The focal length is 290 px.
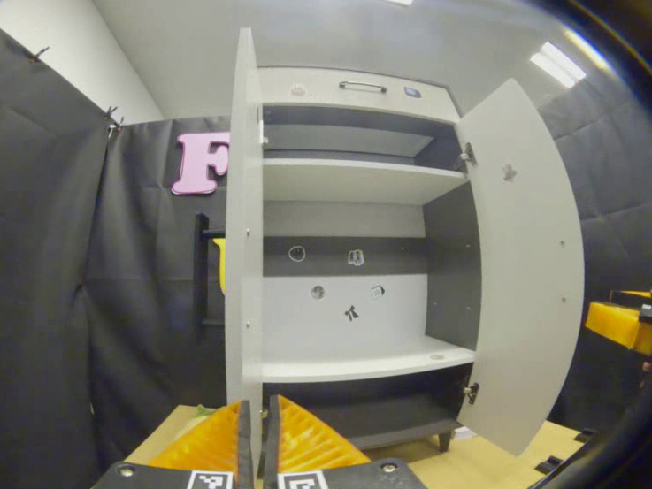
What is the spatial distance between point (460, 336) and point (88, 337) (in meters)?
0.40

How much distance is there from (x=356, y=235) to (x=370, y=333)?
104mm

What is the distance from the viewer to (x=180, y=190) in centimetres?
30.2

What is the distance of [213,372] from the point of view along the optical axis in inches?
11.11

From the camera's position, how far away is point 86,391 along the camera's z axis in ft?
0.71

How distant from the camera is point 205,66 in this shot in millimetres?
476

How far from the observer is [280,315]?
0.24 metres

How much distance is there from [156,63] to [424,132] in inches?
23.81

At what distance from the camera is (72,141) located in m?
0.23

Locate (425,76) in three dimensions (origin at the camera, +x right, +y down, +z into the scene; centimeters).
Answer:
(24.9, -41.6, 49.8)

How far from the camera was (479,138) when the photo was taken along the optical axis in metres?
0.17

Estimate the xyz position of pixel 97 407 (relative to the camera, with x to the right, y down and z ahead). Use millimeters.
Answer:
(-293, 256, 227)

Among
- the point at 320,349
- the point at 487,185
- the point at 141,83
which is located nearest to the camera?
the point at 487,185

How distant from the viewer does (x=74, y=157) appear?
0.24 m

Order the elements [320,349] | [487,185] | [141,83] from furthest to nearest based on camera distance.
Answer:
[141,83], [320,349], [487,185]

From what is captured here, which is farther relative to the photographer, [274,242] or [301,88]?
[274,242]

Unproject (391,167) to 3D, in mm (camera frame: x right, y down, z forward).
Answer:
(46, -58, 182)

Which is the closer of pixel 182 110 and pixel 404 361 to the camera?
pixel 404 361

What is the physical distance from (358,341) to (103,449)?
1.393 ft

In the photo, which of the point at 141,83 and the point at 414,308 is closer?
the point at 414,308

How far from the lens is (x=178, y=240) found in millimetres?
292

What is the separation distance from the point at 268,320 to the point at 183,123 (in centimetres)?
31.3

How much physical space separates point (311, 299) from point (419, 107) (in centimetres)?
20.2
